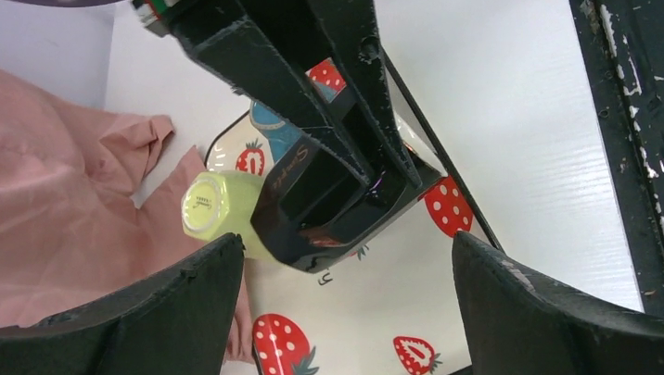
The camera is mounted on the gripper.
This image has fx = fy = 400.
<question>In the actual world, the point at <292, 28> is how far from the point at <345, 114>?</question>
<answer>~4.3 centimeters</answer>
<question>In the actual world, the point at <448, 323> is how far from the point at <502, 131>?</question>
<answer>~16.8 centimeters</answer>
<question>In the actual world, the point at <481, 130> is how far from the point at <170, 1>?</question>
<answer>~29.4 centimeters</answer>
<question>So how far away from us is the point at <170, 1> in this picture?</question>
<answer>~11.1 centimeters</answer>
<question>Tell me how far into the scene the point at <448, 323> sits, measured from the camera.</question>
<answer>~32.5 centimeters</answer>
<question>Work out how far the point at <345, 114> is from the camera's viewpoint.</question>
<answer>~17.5 centimeters</answer>
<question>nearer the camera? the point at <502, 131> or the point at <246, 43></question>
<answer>the point at <246, 43></answer>
